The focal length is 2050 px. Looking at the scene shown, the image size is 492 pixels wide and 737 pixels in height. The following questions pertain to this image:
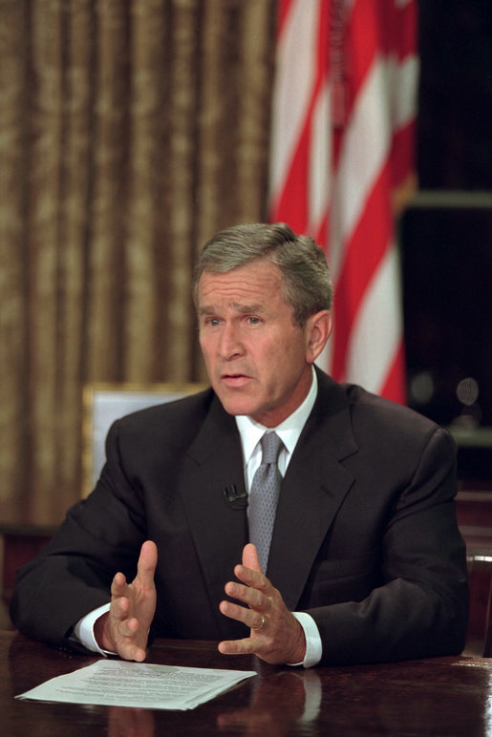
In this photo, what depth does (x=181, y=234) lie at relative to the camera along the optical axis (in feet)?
29.4

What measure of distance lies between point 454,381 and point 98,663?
587cm

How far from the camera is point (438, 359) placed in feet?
31.6

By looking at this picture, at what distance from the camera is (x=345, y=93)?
830cm

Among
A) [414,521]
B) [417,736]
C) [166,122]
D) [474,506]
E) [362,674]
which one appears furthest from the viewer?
[166,122]

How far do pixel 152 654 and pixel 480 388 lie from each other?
18.9ft

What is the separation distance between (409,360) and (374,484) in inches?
195

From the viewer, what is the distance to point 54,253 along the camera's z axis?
8.98m

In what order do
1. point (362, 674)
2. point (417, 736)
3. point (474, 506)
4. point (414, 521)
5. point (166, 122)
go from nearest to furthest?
point (417, 736) → point (362, 674) → point (414, 521) → point (474, 506) → point (166, 122)

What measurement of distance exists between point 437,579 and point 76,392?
15.8ft

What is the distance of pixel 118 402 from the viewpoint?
7684 mm

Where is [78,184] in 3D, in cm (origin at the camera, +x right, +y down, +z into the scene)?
(-73, -80, 895)

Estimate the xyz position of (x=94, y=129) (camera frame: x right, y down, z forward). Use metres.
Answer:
(-0.67, -1.05, 9.00)

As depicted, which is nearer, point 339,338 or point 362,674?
point 362,674

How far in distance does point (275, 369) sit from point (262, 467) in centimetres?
25

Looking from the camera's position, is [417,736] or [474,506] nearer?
[417,736]

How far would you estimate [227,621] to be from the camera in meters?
4.75

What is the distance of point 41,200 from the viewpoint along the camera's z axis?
29.4ft

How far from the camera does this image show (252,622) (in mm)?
3645

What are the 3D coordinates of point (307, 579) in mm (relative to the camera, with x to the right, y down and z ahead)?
(138, 478, 4621)

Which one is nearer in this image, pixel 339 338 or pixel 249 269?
pixel 249 269

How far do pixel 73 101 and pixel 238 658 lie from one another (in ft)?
17.6

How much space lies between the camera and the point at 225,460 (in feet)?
16.1
